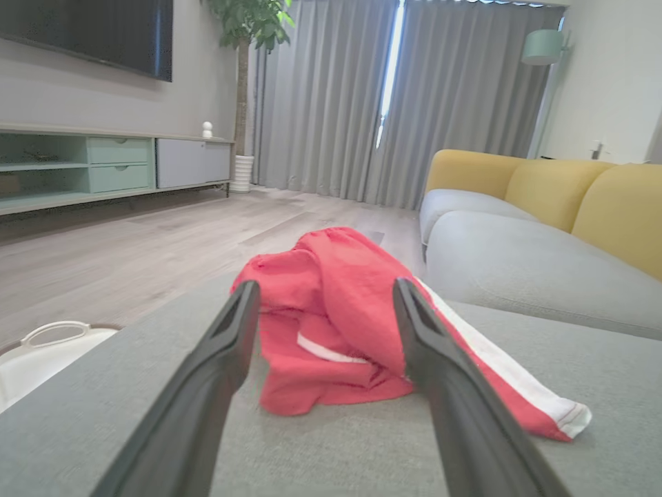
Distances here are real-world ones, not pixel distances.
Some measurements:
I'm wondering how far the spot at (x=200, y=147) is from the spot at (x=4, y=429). Approximately 2.564 m
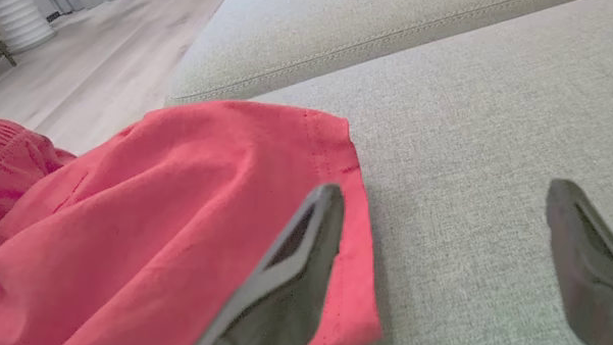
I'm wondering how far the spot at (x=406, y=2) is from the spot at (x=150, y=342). Approximately 0.471 m
